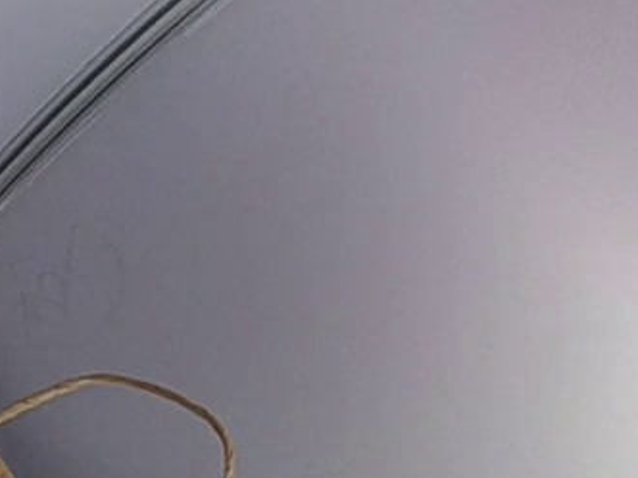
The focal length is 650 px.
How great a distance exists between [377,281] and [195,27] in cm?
32.0

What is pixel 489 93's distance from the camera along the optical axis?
0.59m

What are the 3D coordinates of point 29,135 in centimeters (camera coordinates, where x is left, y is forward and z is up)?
(31.3, 65.2, 11.4)

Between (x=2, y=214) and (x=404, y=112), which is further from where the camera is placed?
(x=2, y=214)

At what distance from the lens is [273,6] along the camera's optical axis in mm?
630

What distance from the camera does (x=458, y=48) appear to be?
1.946 ft

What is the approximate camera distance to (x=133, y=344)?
651 mm

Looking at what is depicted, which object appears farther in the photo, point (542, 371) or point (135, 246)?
point (135, 246)

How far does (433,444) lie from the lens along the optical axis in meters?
0.59

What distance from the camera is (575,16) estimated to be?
571 millimetres

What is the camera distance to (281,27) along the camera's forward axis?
628 millimetres

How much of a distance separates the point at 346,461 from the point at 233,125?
348 mm

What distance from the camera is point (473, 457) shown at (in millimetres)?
581

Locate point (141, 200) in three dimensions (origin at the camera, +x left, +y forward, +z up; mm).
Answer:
(183, 652, 40)

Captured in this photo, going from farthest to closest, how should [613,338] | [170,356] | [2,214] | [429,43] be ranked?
[2,214]
[170,356]
[429,43]
[613,338]

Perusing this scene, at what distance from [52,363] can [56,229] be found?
14.9 cm

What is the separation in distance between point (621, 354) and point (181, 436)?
1.453 ft

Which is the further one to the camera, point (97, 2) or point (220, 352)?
point (220, 352)

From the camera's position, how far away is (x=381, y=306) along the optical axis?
0.60m

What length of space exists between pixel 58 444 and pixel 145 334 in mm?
175

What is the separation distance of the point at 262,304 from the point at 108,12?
326 mm

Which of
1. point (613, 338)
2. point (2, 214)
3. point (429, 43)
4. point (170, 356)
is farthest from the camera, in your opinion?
point (2, 214)

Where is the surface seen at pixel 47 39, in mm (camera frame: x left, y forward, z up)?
(255, 557, 190)
